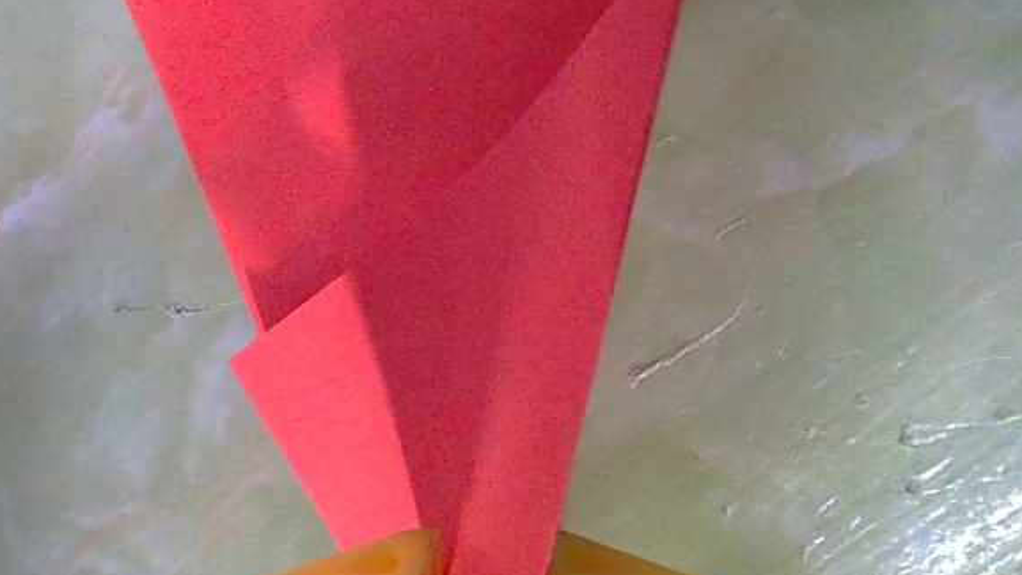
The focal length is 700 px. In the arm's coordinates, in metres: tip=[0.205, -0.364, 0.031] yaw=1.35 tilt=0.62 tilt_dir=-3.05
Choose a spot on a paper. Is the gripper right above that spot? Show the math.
Paper: at (437, 144)
Spot straight below the gripper: (503, 496)
Gap right in the image ~ -0.011 m
Gap up in the image ~ 0.057 m
Image right, in the arm's axes = (cos(yaw), sin(yaw)) = (cos(1.35), sin(1.35)) = (0.219, 0.976)
Image up, in the arm's axes = (-sin(yaw), cos(yaw)) = (-0.976, 0.219)
Move = gap right * image right + gap up * image up = -0.011 * (0.219, 0.976) + 0.057 * (-0.976, 0.219) = (-0.058, 0.002) m
Target = tip + move = (0.205, -0.364) + (-0.058, 0.002) = (0.147, -0.362) m
Distance to move = sqrt((-0.058)**2 + 0.002**2) = 0.058 m
Lined up (within 0.02 m)? 0.058 >= 0.02, so no
